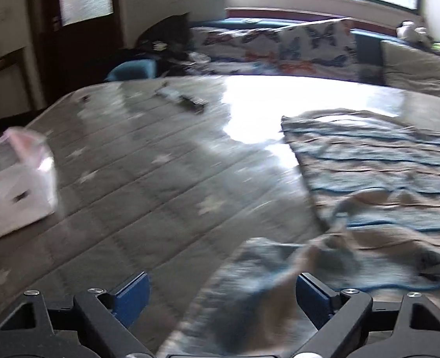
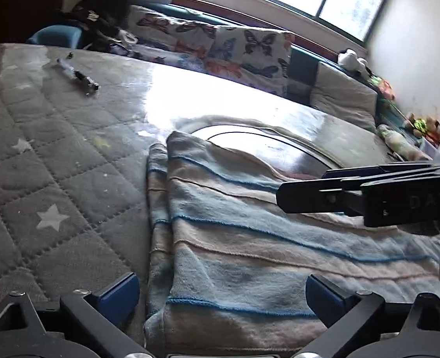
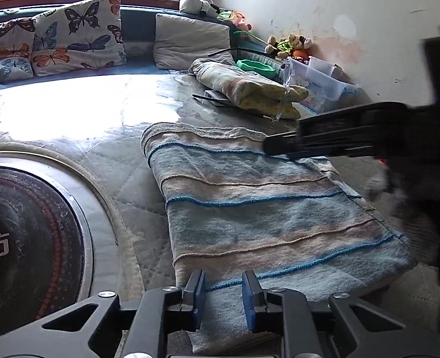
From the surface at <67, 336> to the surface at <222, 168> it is 20.3 cm.
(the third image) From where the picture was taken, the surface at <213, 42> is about 199.8 cm away.
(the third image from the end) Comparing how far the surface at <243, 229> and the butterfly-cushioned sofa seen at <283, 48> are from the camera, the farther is the butterfly-cushioned sofa seen at <283, 48>.
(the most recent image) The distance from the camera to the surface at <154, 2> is 210.9 cm.
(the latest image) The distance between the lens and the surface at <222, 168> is 25.5 cm.
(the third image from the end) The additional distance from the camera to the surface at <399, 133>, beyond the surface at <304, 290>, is 26.5 cm.
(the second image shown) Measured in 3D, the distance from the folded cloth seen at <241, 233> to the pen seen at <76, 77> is 33.9 cm.
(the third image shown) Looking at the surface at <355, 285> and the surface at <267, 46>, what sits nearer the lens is the surface at <355, 285>.
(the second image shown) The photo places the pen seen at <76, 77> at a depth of 37.7 cm.
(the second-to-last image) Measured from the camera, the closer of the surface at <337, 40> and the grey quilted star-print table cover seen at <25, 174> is the grey quilted star-print table cover seen at <25, 174>.
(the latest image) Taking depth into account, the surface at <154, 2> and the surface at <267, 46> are 102.6 cm apart.
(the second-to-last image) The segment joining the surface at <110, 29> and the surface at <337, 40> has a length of 233.2 cm.
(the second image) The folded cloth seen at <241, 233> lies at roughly 21.3 cm from the camera.
